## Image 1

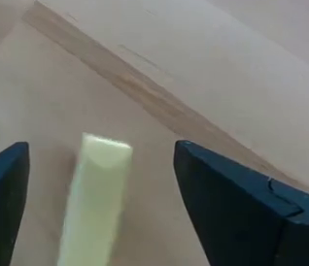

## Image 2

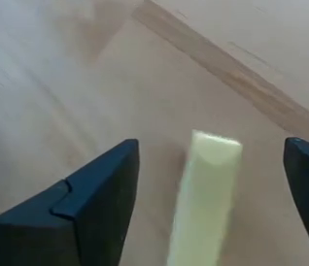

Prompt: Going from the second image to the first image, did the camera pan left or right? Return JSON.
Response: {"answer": "right"}

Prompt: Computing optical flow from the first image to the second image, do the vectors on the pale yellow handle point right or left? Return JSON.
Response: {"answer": "right"}

